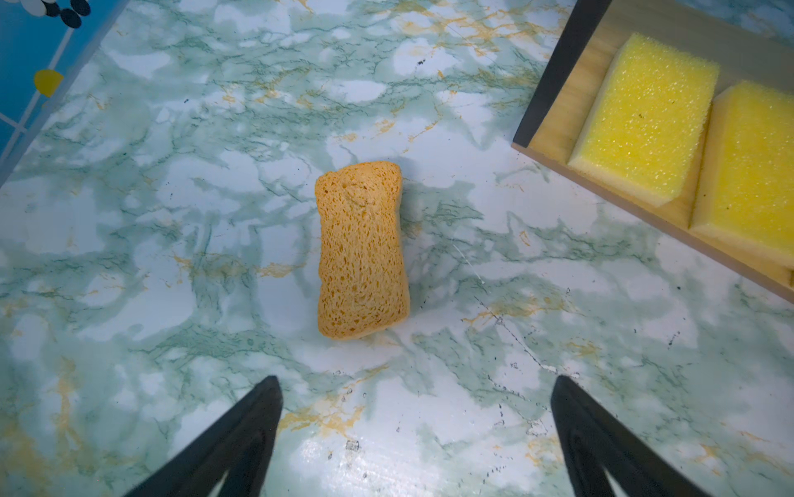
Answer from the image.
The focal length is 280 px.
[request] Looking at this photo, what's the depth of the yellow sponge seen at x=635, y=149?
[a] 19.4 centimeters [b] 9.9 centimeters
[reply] a
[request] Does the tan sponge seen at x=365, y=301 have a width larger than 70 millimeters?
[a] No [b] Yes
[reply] a
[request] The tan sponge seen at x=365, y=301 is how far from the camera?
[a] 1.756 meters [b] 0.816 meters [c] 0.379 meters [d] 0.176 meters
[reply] d
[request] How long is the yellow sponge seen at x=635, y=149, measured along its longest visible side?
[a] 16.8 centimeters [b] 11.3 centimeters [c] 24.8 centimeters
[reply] b
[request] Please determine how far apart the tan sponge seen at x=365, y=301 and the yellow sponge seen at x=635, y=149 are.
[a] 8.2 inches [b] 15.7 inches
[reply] a
